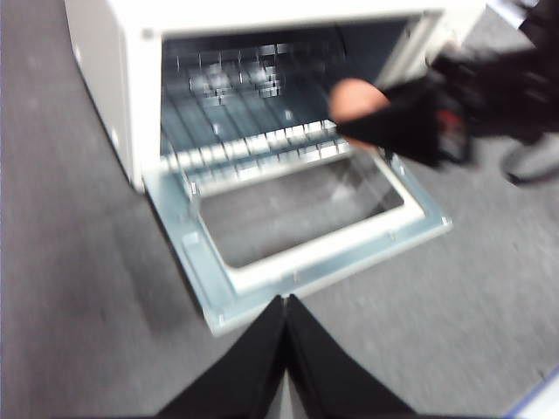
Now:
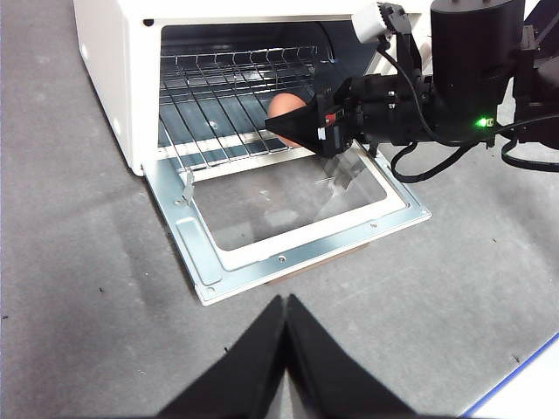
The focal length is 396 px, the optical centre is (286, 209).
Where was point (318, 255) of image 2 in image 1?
[333, 270]
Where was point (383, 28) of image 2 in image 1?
moved
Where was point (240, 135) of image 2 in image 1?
[246, 139]
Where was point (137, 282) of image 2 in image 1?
[140, 304]
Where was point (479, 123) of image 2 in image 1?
moved
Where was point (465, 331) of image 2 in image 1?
[488, 346]
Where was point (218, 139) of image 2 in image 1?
[223, 144]
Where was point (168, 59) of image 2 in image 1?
[169, 63]
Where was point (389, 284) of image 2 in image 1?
[406, 297]
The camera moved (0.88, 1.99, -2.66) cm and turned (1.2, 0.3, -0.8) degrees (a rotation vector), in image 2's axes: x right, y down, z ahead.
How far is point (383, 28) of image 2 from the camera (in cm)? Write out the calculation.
Same point in image 1: it moved, so can't triangulate
Depth by eye ≈ 33.1 cm
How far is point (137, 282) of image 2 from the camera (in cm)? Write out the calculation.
Same point in image 1: (140, 304)
Lens distortion: small
Corrected for the turn = (140, 304) rotated by (-1.2, -0.3, 0.8) degrees = (135, 311)
Parallax in y = 311 - 282 = 29 px
Pixels from centre = 311 - 209 = 102 px
Depth = (focal length · move down - pixels from centre · move ahead) / parallax = (396 · 1.99 - 102 · (-2.66)) / 29 = (788.04 - (-271.32)) / 29 = 1059.36 / 29 = 36.5 cm
